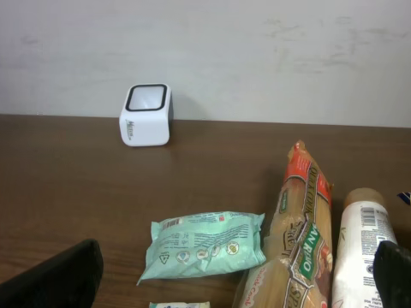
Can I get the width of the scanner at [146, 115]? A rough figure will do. About 93 mm.
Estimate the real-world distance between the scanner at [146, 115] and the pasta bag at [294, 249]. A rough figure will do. About 380 mm.
